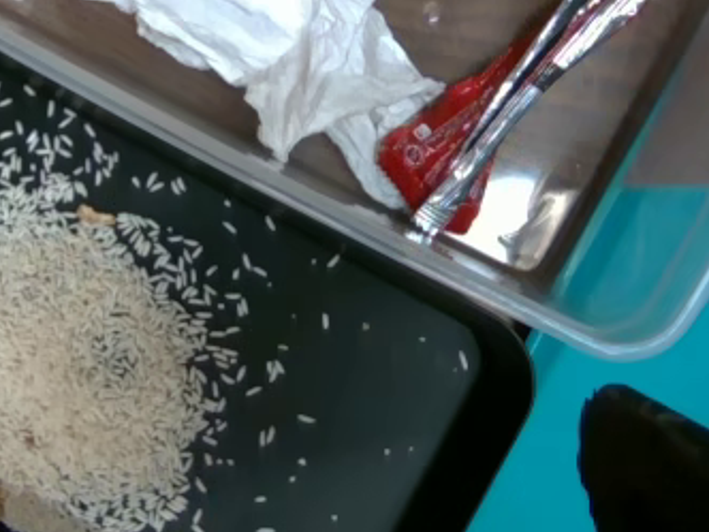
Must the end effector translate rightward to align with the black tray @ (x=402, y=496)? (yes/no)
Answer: Yes.
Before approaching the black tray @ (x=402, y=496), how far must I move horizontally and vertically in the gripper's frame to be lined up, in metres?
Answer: Right: 0.060m; down: 0.167m.
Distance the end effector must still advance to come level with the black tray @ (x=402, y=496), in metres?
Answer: Approx. 0.120m.
